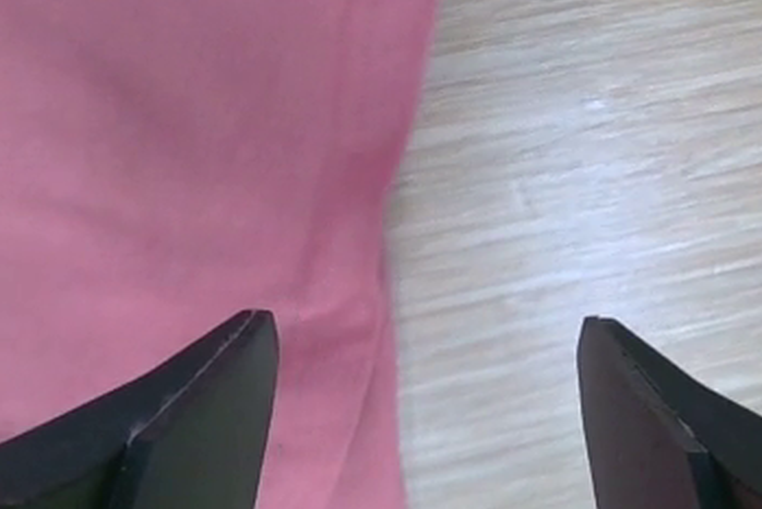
How far should the hand move laterally to line up with the pink cloth @ (81, 46)? A rough figure will do.
Left 3 in
Project the fingertip-to-pink cloth @ (81, 46) vector onto the approach axis: how long is it? A rough figure will do.
3 in
